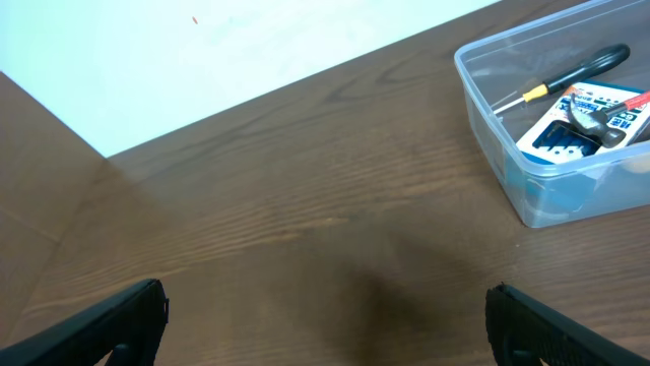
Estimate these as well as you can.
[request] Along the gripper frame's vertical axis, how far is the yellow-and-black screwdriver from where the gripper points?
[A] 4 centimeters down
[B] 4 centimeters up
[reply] B
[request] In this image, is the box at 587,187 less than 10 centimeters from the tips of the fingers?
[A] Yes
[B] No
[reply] B
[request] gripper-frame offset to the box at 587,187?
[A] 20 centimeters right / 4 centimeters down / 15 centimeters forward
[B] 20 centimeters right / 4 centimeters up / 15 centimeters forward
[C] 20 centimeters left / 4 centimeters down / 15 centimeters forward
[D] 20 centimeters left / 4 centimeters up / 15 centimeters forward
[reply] A
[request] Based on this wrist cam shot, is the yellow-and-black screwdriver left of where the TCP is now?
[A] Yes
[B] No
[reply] B
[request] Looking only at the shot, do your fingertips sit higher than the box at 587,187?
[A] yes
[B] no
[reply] B
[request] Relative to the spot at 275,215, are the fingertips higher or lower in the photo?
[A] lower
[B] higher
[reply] A
